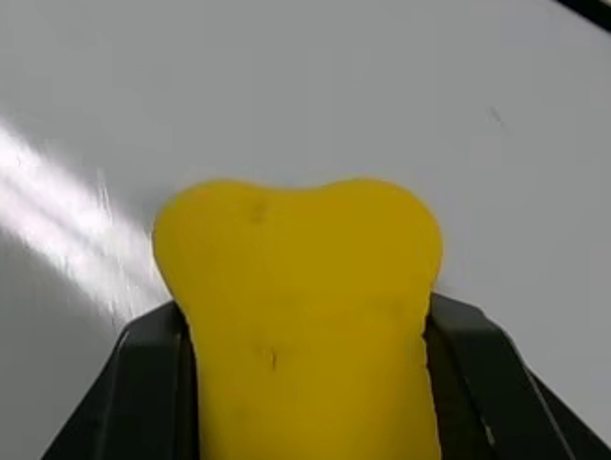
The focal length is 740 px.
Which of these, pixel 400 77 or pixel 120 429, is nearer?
pixel 120 429

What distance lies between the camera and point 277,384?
79mm

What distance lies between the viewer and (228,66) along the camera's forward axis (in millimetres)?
114

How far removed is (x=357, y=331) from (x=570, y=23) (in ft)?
0.23

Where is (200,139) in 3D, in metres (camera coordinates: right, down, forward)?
(-0.016, -0.014, 0.112)

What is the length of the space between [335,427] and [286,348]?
0.01 m

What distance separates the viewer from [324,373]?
0.262ft

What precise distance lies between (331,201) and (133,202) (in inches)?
1.27

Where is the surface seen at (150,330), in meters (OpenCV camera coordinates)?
(-0.019, 0.012, 0.087)

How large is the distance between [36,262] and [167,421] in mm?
45

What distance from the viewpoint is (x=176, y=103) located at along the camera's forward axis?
11.2 centimetres

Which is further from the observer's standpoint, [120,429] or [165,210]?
[165,210]

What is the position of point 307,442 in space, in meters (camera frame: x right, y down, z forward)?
(0.000, 0.022, 0.075)

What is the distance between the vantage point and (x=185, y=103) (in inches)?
4.42

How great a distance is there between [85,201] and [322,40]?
44 mm

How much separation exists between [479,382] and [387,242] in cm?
2.2

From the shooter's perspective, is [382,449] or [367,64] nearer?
[382,449]

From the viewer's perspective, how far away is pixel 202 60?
11.4 cm

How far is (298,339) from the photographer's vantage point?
0.08 metres

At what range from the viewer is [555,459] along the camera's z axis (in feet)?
0.23

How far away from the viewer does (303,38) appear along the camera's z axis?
117 mm
